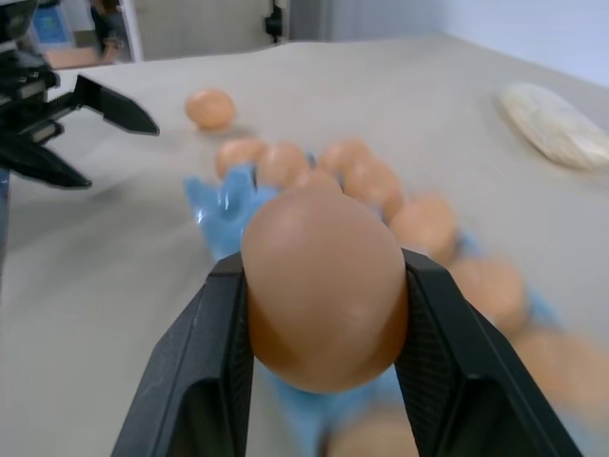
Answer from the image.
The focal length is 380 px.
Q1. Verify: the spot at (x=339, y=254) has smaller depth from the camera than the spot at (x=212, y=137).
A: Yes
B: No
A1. A

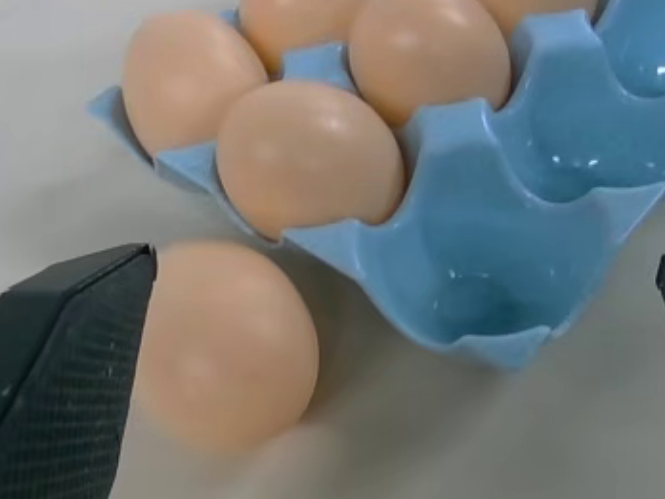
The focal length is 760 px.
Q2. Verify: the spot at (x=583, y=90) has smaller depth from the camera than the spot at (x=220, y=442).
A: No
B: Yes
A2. A

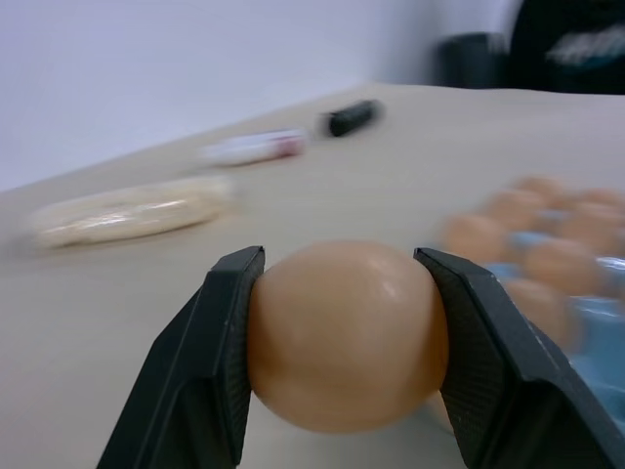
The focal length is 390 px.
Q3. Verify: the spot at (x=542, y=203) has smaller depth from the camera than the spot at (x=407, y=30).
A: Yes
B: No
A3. A

